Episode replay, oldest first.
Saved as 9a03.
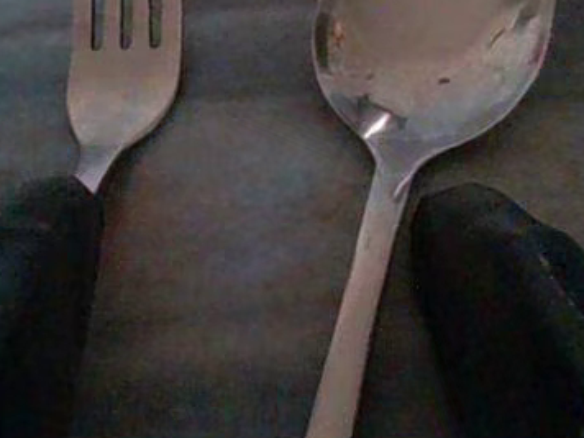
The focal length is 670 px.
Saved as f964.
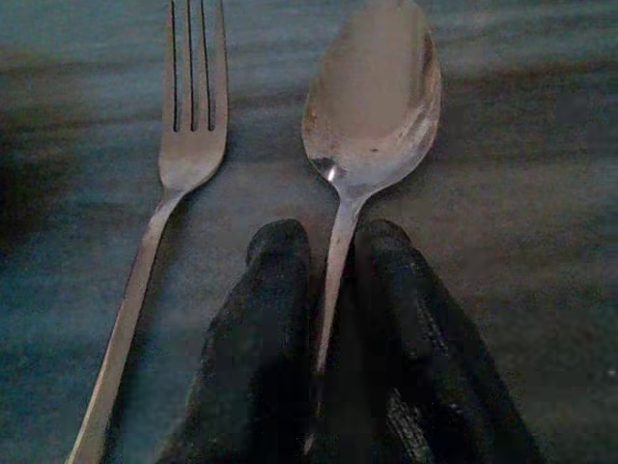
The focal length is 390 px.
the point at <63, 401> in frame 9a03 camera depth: 78 millimeters
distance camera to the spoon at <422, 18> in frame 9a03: 108 millimeters
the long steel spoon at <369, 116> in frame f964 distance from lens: 120 millimeters
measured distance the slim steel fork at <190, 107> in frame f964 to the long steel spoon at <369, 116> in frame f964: 58 millimeters
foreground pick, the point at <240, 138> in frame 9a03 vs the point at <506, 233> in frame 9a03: The point at <506, 233> in frame 9a03
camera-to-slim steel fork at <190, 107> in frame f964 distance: 126 millimeters
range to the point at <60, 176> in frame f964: 126 millimeters
